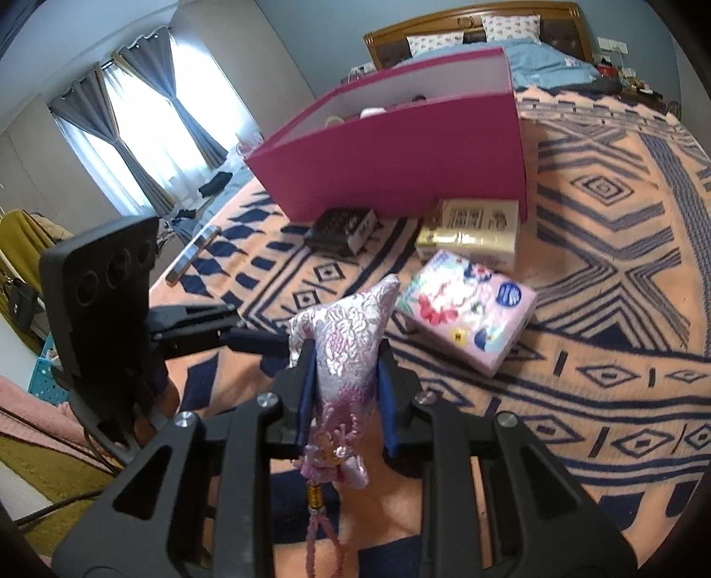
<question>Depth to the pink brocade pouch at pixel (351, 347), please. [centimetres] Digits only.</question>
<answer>10.3</answer>
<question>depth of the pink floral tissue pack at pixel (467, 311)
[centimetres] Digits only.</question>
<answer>13.6</answer>
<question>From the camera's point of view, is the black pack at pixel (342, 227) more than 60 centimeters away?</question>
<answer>No.</answer>
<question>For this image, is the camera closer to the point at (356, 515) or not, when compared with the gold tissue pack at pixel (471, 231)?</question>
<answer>Yes.</answer>
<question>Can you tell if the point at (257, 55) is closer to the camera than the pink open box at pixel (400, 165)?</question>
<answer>No.</answer>
